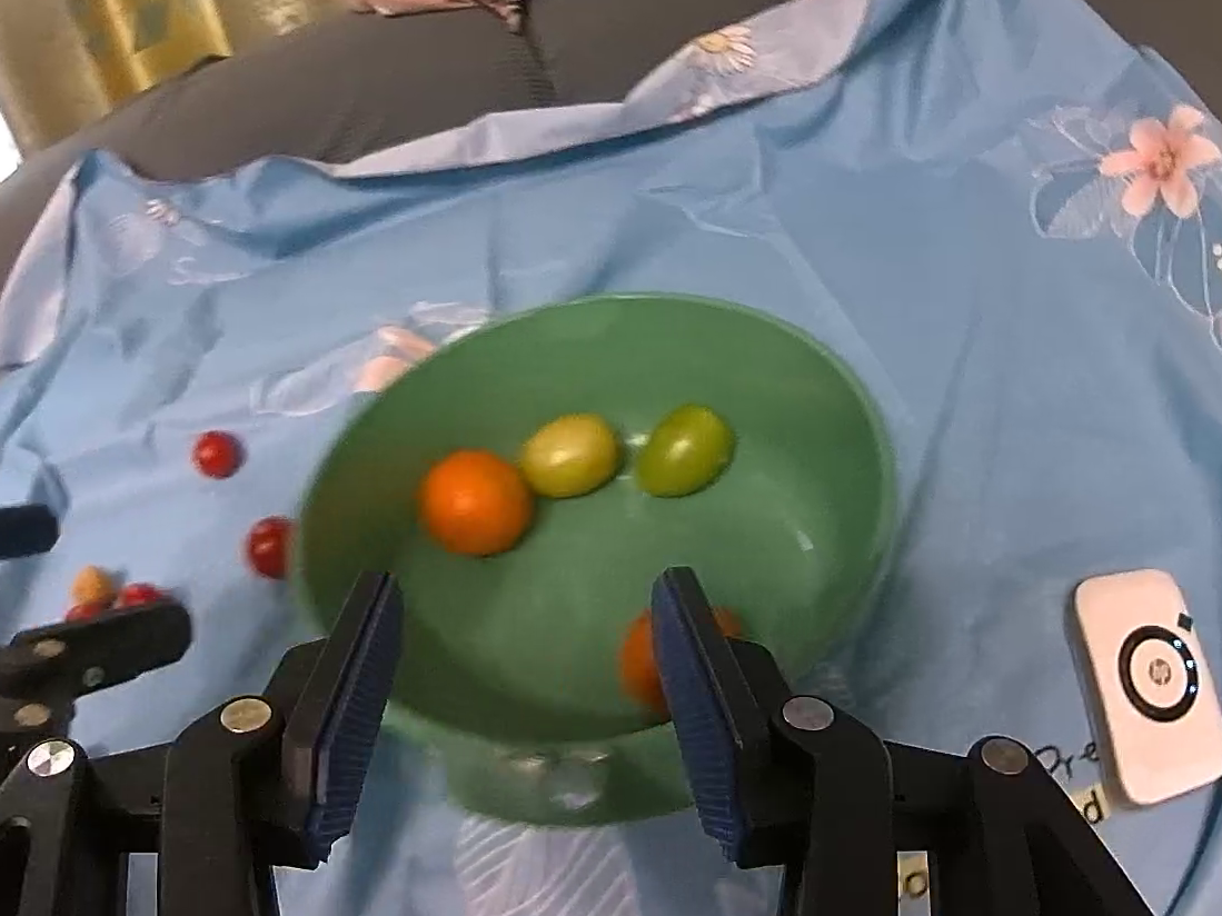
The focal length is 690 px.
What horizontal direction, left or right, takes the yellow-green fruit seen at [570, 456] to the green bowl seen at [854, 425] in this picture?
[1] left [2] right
2

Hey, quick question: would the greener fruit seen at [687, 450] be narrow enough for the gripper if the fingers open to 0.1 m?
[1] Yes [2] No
1

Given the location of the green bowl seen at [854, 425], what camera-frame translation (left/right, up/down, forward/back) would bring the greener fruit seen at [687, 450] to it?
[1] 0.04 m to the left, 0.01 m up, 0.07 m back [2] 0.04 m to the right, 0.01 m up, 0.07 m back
2

